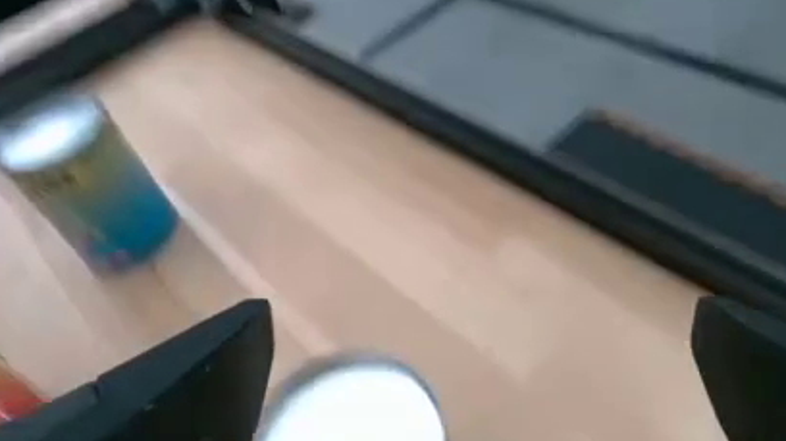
Prompt: Which of the gripper's sides, right or left, faces away from the silver lid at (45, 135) from the wrist camera's view?
Response: right

Prompt: Would the silver lid be on the right or left hand side of a person looking over the camera's shoulder?
Response: left

